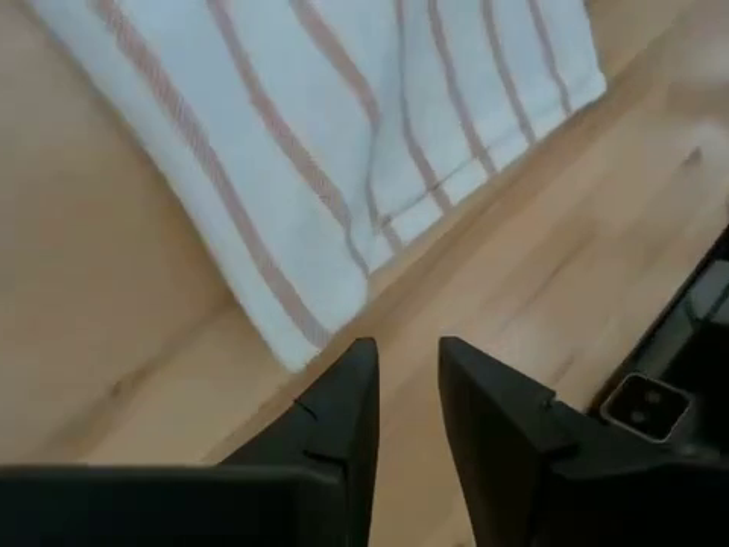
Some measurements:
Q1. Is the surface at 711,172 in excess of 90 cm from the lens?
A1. no

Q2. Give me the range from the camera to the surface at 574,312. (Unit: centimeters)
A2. 30.9

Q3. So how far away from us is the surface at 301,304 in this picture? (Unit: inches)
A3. 7.6

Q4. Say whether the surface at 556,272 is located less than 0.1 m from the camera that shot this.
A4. no

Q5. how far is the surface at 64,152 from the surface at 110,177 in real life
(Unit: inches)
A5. 0.5

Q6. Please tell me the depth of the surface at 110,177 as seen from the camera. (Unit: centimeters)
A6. 15.1

